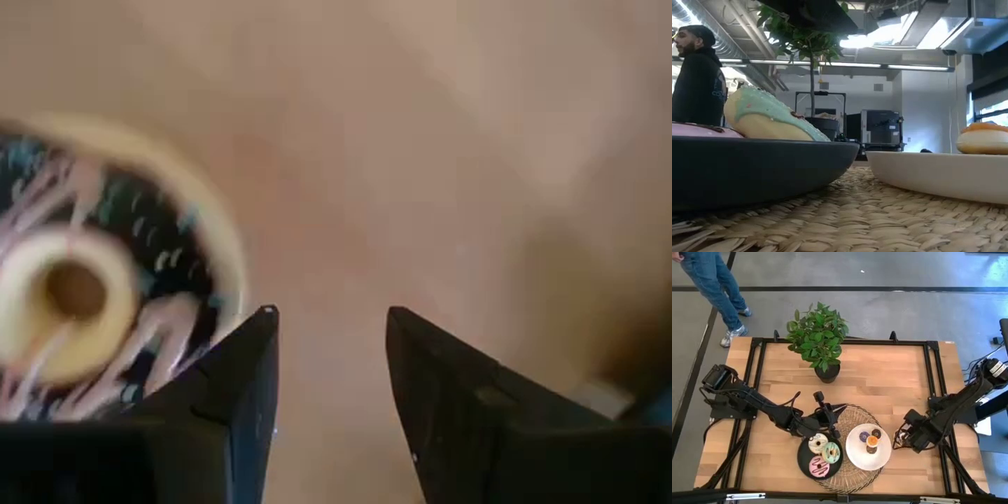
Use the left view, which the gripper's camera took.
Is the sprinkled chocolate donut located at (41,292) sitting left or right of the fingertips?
left
